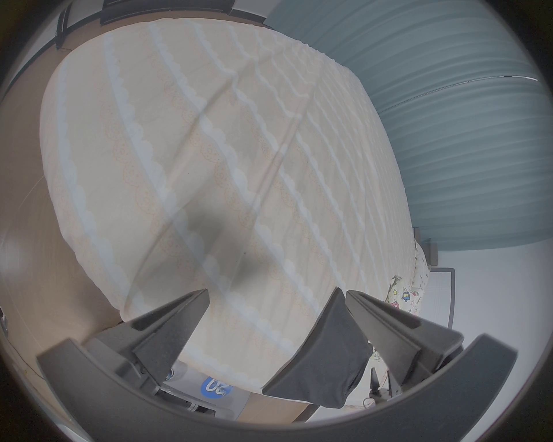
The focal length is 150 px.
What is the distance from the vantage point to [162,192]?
0.111 metres

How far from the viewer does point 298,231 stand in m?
0.208

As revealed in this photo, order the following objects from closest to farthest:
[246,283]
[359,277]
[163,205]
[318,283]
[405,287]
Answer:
[163,205] → [246,283] → [318,283] → [359,277] → [405,287]

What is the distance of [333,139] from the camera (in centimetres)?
29.5

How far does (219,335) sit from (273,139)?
249 mm

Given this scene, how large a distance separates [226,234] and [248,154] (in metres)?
0.095

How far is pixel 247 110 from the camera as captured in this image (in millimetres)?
169

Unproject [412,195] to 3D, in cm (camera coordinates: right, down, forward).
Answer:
(139.9, -25.7, 118.5)

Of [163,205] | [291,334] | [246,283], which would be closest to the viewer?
[163,205]

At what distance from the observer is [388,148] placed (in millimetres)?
747

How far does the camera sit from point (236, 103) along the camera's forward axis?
159mm

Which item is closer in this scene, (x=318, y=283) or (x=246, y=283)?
(x=246, y=283)

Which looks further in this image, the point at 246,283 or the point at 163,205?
the point at 246,283

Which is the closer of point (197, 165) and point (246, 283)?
point (197, 165)

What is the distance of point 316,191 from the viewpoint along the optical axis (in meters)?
0.239

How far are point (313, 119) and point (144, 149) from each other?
11.28 inches

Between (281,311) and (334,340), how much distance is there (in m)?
0.146

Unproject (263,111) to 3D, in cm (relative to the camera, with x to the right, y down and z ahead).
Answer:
(-1.6, -15.6, 18.5)

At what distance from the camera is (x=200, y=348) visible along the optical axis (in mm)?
117

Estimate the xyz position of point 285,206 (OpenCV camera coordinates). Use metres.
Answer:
(0.014, -0.019, 0.197)

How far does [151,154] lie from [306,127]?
0.801 ft

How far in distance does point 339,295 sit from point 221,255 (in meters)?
0.225

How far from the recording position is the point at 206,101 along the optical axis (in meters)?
0.135
